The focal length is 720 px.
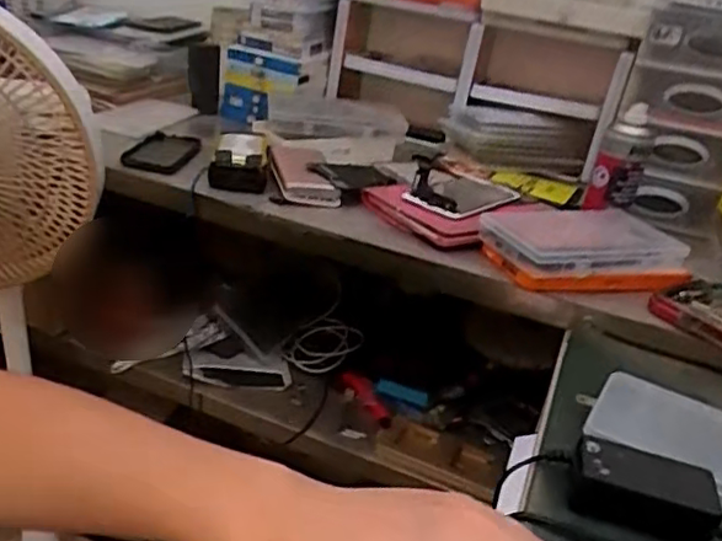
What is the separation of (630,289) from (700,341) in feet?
0.269

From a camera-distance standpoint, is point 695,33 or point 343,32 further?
point 343,32

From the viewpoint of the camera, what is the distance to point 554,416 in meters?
0.565

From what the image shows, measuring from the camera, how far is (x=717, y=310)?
723 mm

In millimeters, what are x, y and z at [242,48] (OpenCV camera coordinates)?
(-166, -307, 1017)

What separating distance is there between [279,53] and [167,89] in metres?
0.191

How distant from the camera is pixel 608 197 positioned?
0.816 meters

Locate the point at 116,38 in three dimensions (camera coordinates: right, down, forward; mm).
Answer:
(-369, -348, 1087)

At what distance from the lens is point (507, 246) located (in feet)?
2.340

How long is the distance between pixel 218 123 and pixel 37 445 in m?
0.755

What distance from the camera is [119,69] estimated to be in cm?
109.1

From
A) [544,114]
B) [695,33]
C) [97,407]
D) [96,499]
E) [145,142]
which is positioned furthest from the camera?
[544,114]

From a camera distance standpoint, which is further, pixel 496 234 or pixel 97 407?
pixel 496 234

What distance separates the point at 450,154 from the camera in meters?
1.015

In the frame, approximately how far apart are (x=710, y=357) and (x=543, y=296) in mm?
152

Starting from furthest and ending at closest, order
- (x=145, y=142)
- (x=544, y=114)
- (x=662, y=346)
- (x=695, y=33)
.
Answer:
(x=544, y=114) → (x=145, y=142) → (x=695, y=33) → (x=662, y=346)

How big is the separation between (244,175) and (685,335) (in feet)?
1.547

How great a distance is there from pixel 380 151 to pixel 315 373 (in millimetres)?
312

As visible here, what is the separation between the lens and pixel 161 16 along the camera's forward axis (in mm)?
1102

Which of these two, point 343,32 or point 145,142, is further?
point 343,32

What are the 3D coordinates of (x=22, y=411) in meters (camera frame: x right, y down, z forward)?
(-0.164, 0.068, 0.334)

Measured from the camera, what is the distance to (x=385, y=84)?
3.533 feet

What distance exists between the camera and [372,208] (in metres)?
0.816
